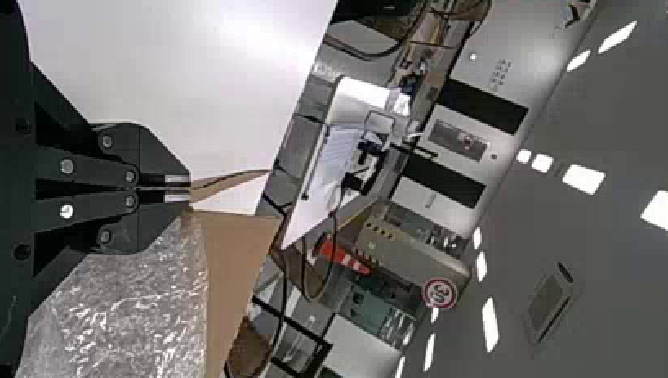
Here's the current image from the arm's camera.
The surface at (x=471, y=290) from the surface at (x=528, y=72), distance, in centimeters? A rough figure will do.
560 centimeters
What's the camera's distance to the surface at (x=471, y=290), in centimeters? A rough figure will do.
704 centimeters
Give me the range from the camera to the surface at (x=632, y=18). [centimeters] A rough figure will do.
573 centimeters
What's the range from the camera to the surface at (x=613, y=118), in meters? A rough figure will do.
4.56 meters
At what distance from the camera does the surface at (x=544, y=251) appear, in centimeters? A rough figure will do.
456 centimeters
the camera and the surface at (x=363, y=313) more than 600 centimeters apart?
yes
